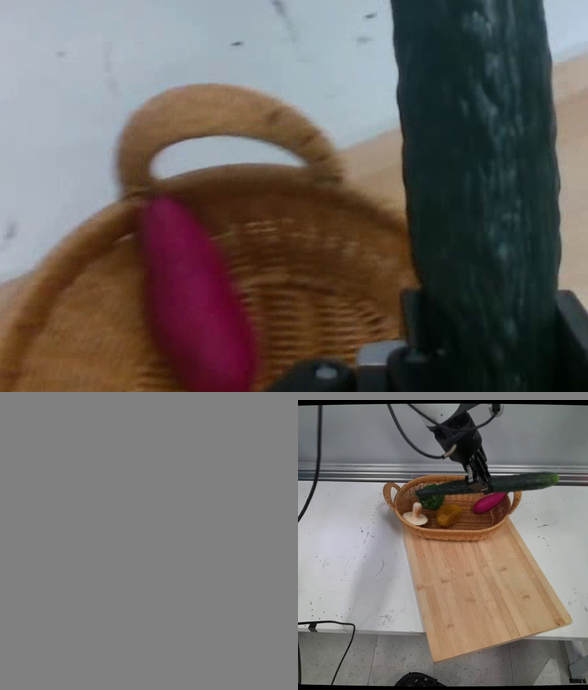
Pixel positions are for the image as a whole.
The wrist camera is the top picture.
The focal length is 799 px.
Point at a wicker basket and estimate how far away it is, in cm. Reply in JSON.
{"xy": [53, 335], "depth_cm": 38.2}
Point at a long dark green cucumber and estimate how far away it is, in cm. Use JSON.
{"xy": [469, 137], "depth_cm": 14.8}
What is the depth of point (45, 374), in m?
0.382
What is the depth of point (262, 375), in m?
0.404
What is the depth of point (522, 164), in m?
0.152
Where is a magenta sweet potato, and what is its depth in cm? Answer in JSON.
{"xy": [193, 301], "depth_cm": 35.7}
